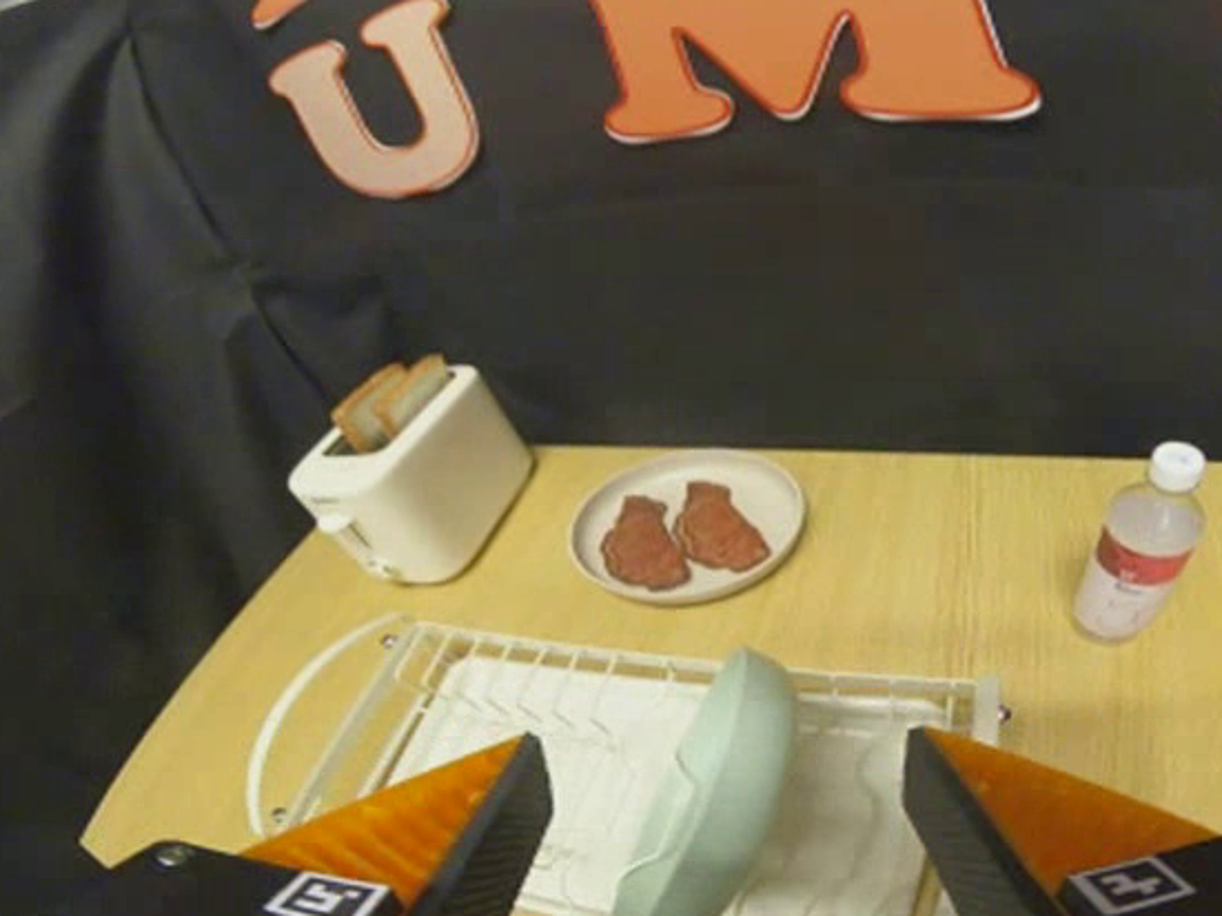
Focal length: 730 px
How wide is the plate at column 770, row 500, so I know how far to open the claw (centimeters)?
=> ~19.5 cm.
How far does the small bottle lie from the point of view of this shot (centimeters)?
=> ~33.1 cm.
